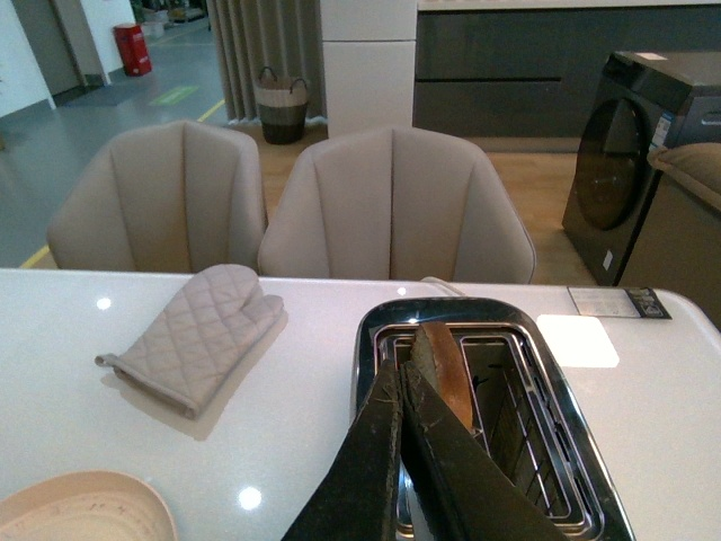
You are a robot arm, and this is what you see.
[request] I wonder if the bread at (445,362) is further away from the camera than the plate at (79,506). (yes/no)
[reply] No
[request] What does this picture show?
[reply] A dark gripper reaches toward a slice of bread in a toaster on a white table, with an oven mitt and a plate nearby and two padded chairs behind.
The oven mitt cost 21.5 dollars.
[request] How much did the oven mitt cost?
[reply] 21.5 dollars
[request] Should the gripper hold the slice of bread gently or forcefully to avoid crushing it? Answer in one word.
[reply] Gently
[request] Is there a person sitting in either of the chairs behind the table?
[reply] No, they're empty.
